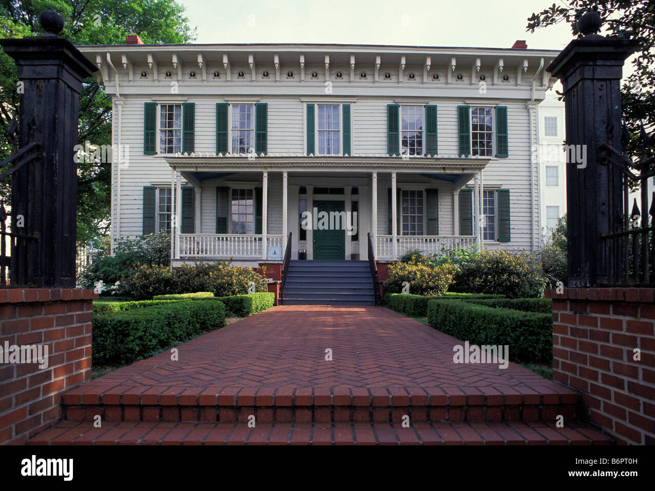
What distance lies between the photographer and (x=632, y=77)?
228 inches

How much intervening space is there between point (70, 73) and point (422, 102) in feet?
46.0

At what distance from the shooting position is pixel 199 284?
33.3 ft

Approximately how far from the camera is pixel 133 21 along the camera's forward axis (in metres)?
20.2

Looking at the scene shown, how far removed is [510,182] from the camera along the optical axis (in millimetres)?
15178

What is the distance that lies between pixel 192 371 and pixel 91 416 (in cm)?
90

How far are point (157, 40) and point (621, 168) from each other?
75.5 ft

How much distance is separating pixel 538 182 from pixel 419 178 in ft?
15.4

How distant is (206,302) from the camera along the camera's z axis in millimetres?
6564

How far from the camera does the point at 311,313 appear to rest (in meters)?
9.13

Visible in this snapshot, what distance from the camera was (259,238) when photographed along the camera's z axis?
13.5 meters

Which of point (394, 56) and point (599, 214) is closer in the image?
point (599, 214)

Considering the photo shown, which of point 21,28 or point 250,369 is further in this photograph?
point 21,28

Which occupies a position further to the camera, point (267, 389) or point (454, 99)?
point (454, 99)

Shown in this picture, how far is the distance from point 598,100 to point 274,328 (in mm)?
5255

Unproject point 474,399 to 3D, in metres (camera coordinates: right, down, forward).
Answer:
(1.04, 1.09, 2.80)

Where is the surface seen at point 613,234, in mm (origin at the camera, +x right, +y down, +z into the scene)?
(1944, -75, 2688)

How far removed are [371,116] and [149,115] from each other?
27.5 ft

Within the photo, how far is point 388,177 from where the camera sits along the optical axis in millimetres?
14396

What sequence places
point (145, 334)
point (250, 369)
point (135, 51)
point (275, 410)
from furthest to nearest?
point (135, 51)
point (145, 334)
point (250, 369)
point (275, 410)

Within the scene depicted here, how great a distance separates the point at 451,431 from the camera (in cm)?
264

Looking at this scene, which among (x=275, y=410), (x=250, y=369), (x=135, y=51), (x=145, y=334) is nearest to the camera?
(x=275, y=410)

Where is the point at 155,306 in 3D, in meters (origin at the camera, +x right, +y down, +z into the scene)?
(-2.50, 0.90, 5.80)
